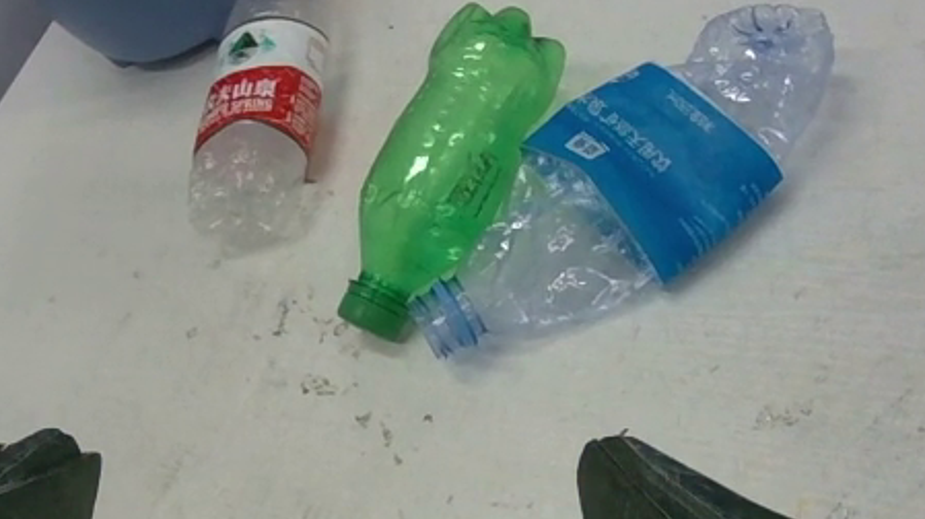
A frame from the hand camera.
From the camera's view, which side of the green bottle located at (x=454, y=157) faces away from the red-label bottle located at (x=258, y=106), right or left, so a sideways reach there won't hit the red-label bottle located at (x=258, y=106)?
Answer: Right
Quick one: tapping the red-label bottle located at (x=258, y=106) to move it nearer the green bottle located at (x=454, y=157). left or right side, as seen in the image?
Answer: Left
